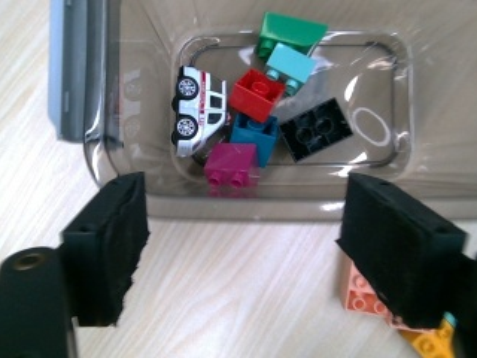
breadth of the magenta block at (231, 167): 3.7 centimetres
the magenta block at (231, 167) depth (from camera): 22.6 centimetres
